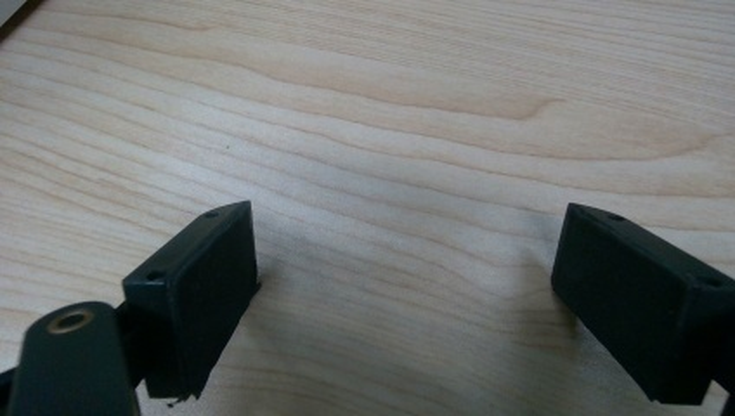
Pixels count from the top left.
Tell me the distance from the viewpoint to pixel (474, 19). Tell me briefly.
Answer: Looking through the camera, pixel (474, 19) is about 15.0 centimeters away.
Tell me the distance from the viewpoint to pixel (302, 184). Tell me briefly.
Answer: Looking through the camera, pixel (302, 184) is about 11.5 centimeters away.
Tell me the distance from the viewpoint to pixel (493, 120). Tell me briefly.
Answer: Looking through the camera, pixel (493, 120) is about 12.6 centimeters away.
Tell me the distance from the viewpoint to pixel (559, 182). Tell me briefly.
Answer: Looking through the camera, pixel (559, 182) is about 11.4 centimeters away.
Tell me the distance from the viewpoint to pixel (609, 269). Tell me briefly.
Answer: Looking through the camera, pixel (609, 269) is about 7.2 centimeters away.
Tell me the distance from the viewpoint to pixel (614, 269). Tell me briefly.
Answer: Looking through the camera, pixel (614, 269) is about 7.1 centimeters away.
